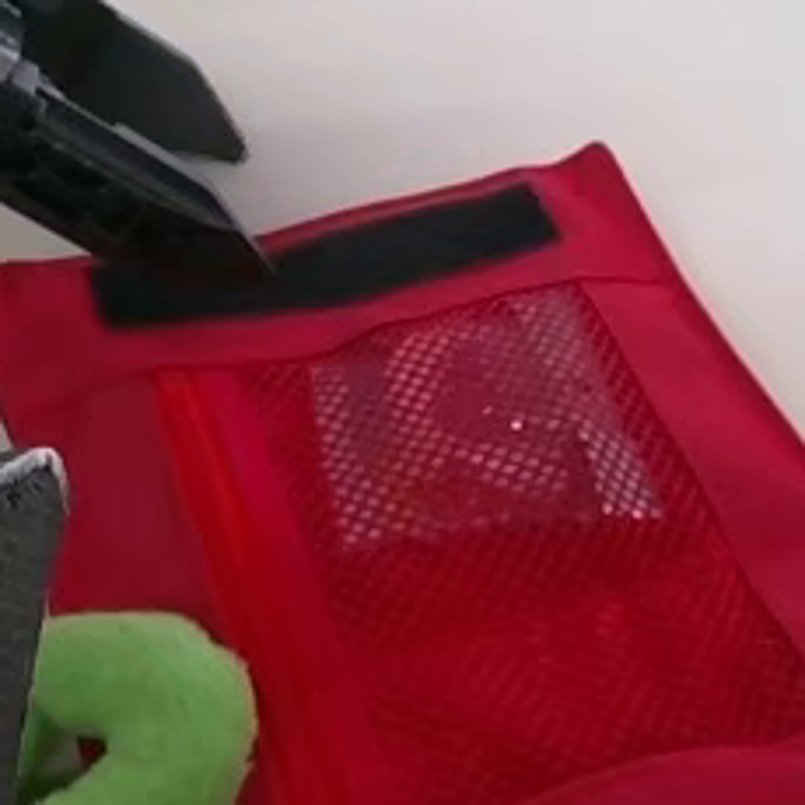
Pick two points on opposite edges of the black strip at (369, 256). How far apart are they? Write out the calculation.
Physical span ≈ 12.2 cm
Endpoints: (101, 310), (551, 221)
Apparent span = √((551 - 101)² + (310 - 221)²) = 459 px
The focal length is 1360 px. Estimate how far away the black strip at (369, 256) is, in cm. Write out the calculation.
Distance from the camera = focal length · physical span / apparent span = 1360 · 12.2 / 459 = 36.1 cm
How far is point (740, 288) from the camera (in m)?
0.365
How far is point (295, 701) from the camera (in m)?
0.269
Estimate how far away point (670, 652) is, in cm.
28.2
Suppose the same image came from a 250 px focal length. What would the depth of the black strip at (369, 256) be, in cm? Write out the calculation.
Distance from the camera = focal length · physical span / apparent span = 250 · 12.2 / 459 = 6.6 cm
